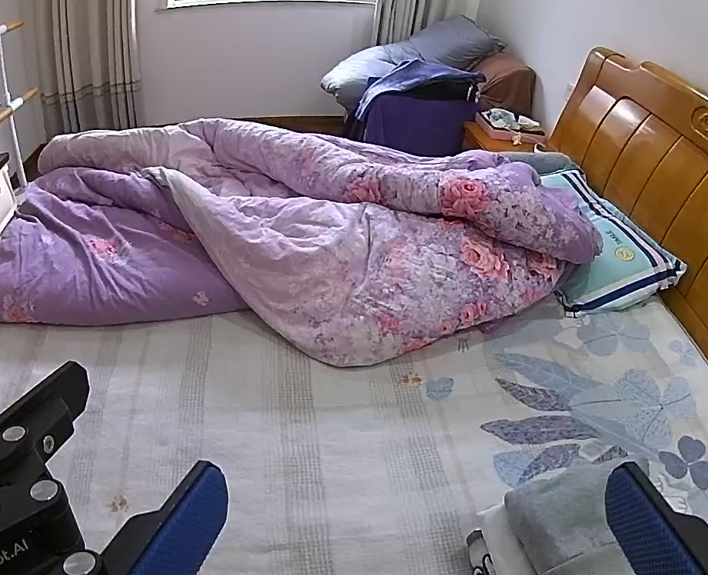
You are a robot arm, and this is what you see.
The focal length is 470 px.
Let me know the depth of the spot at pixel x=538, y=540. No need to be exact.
The depth of the spot at pixel x=538, y=540 is 52 centimetres.
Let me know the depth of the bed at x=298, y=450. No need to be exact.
The depth of the bed at x=298, y=450 is 81 centimetres.
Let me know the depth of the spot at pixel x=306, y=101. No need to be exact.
The depth of the spot at pixel x=306, y=101 is 317 centimetres.
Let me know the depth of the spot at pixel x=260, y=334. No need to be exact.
The depth of the spot at pixel x=260, y=334 is 102 centimetres.
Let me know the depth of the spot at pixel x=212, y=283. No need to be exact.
The depth of the spot at pixel x=212, y=283 is 104 centimetres.
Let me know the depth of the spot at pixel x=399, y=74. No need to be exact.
The depth of the spot at pixel x=399, y=74 is 222 centimetres.
